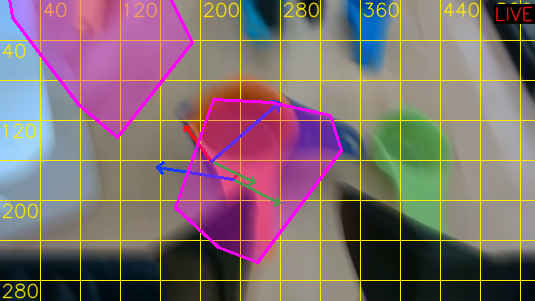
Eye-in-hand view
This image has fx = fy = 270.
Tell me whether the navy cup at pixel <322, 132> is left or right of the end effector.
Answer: Right.
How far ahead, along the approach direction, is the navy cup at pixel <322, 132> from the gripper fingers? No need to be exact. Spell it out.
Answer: Twelve centimetres.
